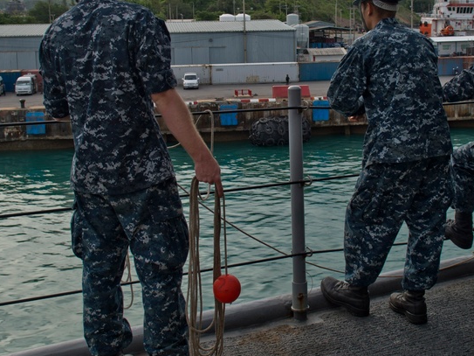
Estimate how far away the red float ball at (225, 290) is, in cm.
266.2
